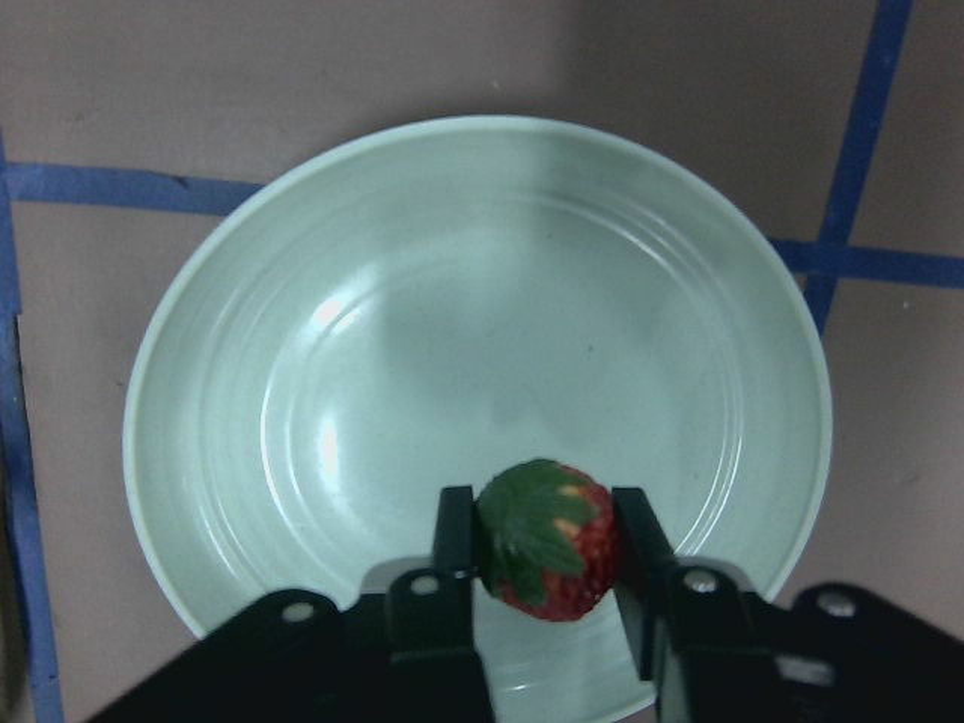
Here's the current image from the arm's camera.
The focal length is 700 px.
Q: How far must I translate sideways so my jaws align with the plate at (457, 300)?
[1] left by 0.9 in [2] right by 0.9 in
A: 1
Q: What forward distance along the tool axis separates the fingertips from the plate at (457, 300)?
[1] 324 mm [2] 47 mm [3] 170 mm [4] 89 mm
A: 2
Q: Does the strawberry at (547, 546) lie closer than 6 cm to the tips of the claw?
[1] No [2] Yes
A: 2
